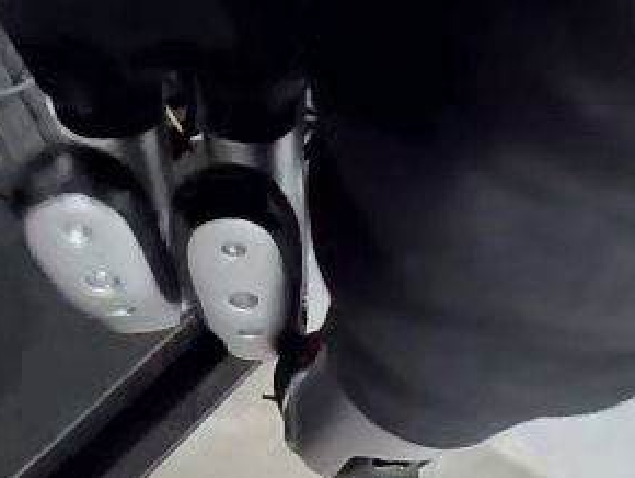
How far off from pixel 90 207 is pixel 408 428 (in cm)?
5.4

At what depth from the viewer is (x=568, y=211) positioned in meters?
0.058

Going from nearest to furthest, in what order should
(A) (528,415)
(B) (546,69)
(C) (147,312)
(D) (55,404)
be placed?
(B) (546,69)
(A) (528,415)
(C) (147,312)
(D) (55,404)

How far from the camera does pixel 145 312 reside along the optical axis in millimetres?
118

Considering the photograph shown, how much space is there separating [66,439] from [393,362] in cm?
18.9

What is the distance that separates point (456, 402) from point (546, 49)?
0.043 meters

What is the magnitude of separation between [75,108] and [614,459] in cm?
72.4

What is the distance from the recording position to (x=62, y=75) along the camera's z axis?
8.9 centimetres

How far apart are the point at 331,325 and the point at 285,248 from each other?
0.013m

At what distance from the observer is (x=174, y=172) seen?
0.106 metres

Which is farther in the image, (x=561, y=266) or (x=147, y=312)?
(x=147, y=312)

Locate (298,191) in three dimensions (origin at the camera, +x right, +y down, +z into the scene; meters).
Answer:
(-0.003, -0.007, 0.105)

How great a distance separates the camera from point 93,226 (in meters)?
0.099

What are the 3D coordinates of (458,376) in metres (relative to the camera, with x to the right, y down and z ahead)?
(0.017, 0.016, 0.076)

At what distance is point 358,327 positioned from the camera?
0.268 ft

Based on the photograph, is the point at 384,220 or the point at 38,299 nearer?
the point at 384,220

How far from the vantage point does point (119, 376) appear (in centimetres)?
24.8

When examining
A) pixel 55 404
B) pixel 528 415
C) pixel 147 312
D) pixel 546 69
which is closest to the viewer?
pixel 546 69

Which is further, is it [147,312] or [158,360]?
[158,360]

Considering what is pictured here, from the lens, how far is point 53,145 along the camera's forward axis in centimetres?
9.9

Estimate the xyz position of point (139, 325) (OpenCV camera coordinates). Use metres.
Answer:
(-0.033, 0.016, 0.123)

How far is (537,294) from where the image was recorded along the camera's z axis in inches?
2.57
